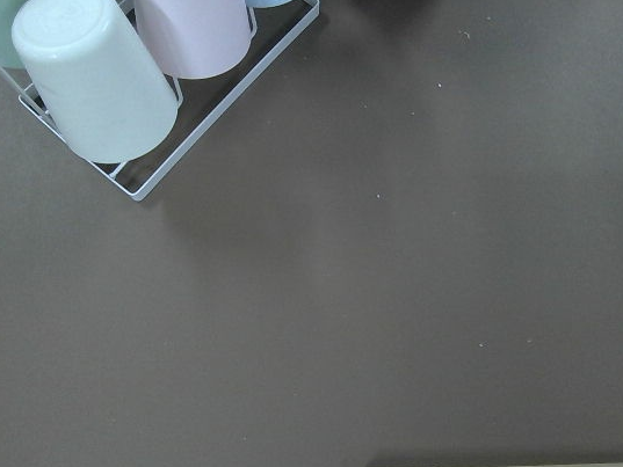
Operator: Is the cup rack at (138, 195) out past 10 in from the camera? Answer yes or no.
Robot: yes
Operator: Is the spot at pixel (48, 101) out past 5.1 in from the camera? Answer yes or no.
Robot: yes
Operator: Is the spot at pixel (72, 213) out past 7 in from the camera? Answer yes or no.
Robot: yes
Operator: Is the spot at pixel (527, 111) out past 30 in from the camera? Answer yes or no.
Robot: no
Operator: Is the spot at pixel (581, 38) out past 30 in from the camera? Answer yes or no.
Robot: no
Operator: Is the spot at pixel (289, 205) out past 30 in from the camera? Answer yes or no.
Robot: no
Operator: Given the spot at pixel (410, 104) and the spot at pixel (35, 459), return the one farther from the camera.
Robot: the spot at pixel (410, 104)
